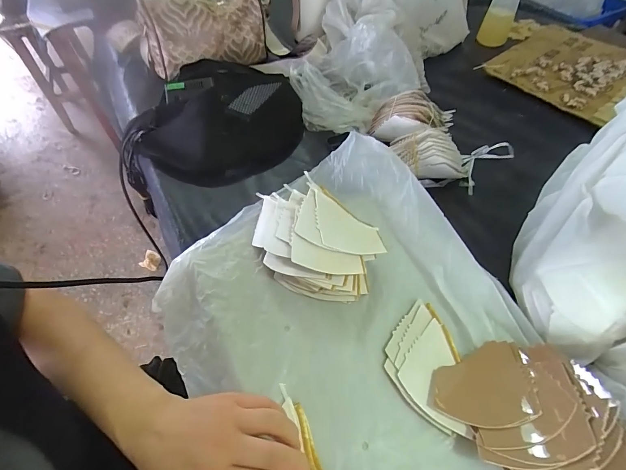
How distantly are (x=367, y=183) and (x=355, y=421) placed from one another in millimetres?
290

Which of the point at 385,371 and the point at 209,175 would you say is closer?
the point at 385,371

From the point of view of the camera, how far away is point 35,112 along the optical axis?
178.8 cm

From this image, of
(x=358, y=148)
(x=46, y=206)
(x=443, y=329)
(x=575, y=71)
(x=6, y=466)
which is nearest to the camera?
(x=6, y=466)

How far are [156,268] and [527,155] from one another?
1.190m

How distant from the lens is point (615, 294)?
306 mm

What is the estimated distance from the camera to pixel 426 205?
410 millimetres

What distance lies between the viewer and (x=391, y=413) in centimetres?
29.6

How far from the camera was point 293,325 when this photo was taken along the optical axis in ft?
1.126

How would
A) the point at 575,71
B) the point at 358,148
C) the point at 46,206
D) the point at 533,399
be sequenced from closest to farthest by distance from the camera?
the point at 533,399 → the point at 358,148 → the point at 575,71 → the point at 46,206

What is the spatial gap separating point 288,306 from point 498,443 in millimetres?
219

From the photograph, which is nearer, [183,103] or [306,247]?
[306,247]

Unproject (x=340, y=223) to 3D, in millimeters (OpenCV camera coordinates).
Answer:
(31, -13, 365)

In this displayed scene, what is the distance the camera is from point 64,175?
1500mm

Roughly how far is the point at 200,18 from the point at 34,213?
1.305m

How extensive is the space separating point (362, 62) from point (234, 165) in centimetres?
29.2

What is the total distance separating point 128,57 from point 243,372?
2.212 ft

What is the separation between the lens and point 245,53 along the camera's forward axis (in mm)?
663

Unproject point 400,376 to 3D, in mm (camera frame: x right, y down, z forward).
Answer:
(83, 134, 310)

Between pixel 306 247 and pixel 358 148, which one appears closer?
pixel 306 247

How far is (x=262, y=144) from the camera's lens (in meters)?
0.521

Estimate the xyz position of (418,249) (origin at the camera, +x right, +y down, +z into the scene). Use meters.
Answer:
(0.126, 0.017, 0.390)

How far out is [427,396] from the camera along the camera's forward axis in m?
0.299
